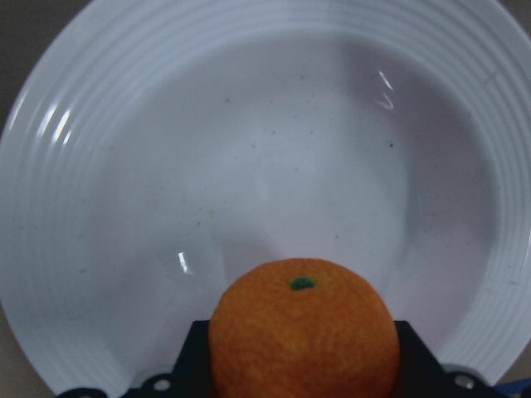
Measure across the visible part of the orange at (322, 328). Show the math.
True size ≈ 6.1 cm
Endpoints: (209, 328), (395, 328)
Size in pixels = 395 − 209 = 186 px
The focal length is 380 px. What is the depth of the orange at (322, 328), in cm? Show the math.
Depth = focal length × true size ÷ size in pixels = 380 × 6.1 ÷ 186 = 12.5 cm
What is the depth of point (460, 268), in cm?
16.2
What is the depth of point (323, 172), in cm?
15.7
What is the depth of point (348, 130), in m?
0.147
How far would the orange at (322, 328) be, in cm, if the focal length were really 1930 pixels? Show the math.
Depth = focal length × true size ÷ size in pixels = 1930 × 6.1 ÷ 186 = 63.3 cm
